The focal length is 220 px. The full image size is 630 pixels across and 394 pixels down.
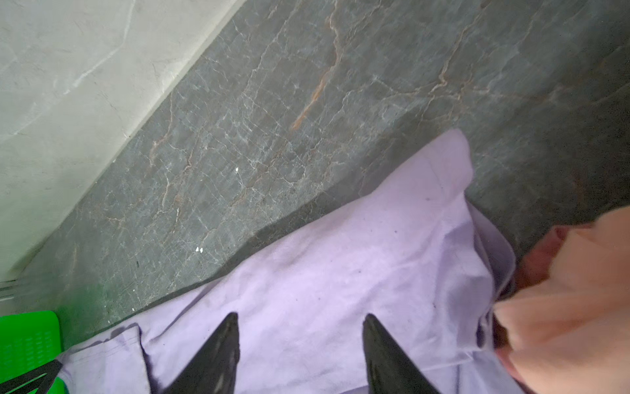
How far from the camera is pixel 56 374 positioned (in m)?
0.317

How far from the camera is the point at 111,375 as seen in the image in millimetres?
336

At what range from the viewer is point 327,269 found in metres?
0.181

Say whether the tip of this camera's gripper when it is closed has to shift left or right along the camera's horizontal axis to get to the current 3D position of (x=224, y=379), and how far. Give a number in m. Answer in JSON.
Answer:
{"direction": "left", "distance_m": 0.026}

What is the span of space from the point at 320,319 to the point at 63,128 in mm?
436

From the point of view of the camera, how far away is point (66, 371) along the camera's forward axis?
0.374 m

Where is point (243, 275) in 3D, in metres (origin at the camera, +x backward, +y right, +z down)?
(-0.218, -0.057, 0.072)

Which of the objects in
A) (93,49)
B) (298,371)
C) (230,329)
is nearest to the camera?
(230,329)

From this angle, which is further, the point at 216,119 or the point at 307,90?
the point at 216,119

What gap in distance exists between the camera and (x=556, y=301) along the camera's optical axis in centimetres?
9.9

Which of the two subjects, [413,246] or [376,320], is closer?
[376,320]

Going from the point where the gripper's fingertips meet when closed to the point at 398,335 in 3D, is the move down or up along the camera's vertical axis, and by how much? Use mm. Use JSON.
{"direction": "down", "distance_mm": 56}

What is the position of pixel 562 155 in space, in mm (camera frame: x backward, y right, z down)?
(-146, 173, -26)

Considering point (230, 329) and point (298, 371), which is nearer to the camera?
point (230, 329)

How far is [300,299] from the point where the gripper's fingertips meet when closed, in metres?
0.113

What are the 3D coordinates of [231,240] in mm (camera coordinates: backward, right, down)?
(-259, -82, 47)

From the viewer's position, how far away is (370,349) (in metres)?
0.083

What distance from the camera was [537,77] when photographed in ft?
0.500

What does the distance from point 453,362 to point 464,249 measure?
0.274ft

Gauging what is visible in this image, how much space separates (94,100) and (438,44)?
42.6 centimetres

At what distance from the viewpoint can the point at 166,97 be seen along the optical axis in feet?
1.054

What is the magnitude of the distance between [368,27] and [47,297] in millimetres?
726

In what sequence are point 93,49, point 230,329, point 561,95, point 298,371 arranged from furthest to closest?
point 93,49 → point 298,371 → point 561,95 → point 230,329

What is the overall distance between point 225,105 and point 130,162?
0.667 feet

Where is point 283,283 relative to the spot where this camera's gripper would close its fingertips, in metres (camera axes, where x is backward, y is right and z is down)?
(-0.107, -0.015, 0.023)

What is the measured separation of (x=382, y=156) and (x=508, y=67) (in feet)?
0.333

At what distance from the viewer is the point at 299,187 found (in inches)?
8.86
